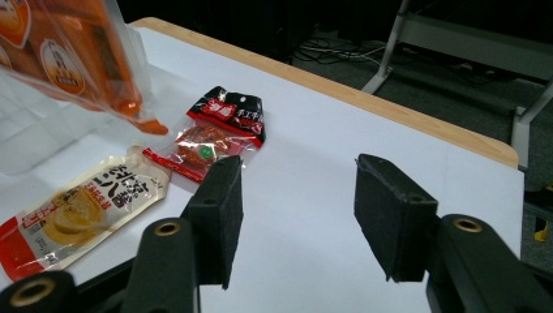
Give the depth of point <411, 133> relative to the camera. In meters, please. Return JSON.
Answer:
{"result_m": 0.394}
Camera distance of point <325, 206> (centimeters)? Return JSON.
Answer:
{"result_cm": 30.8}
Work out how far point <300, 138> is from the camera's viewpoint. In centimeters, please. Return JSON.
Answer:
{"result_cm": 38.0}
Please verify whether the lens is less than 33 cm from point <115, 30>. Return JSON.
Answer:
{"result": true}
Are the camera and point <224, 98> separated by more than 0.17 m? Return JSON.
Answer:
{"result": true}
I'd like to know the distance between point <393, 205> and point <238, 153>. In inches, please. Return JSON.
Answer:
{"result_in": 11.3}
